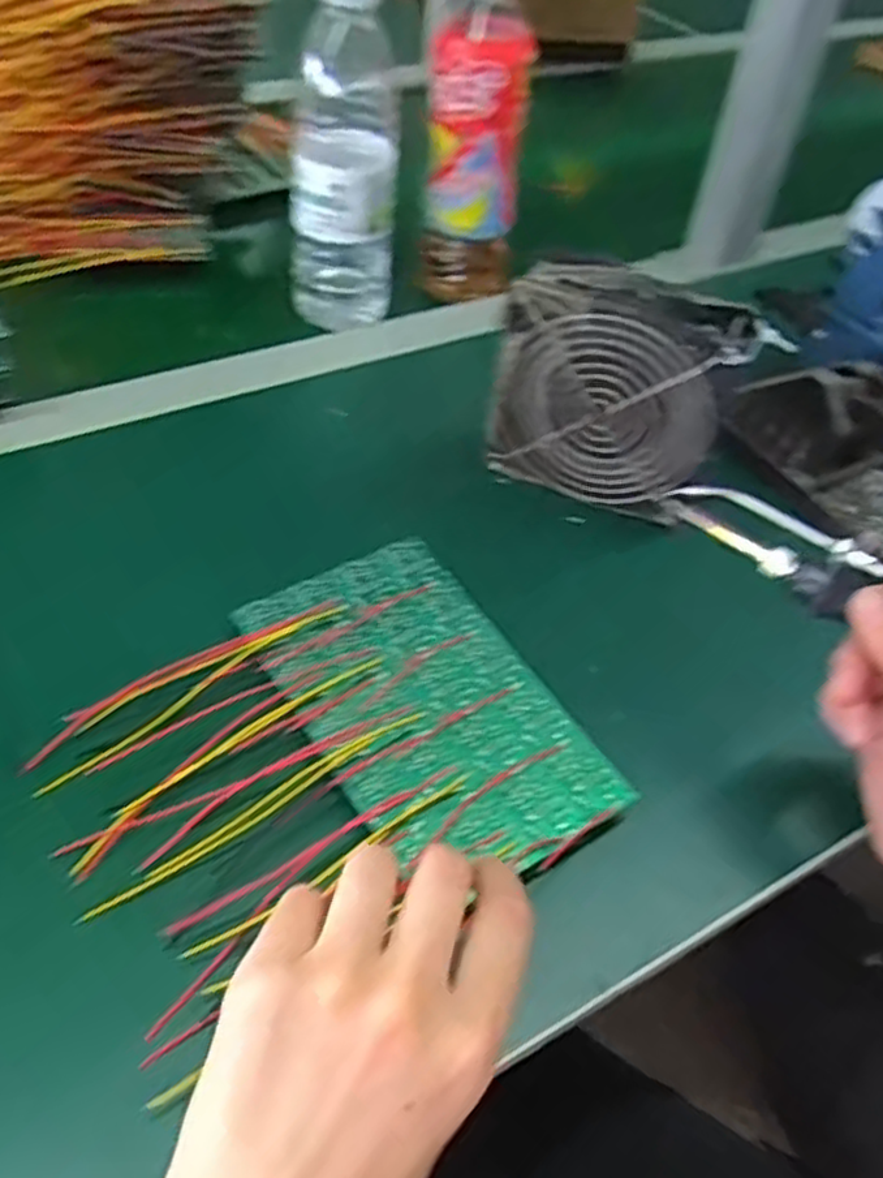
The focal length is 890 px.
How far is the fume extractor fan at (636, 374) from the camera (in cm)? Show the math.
Edge pixels: (535, 264), (786, 347)
True size ~ 14.2 cm
Size in pixels = sqrt((786 - 535)**2 + (347 - 264)**2) = 264 px
Distance = focal length * true size / size in pixels = 890 * 14.2 / 264 = 47.9 cm
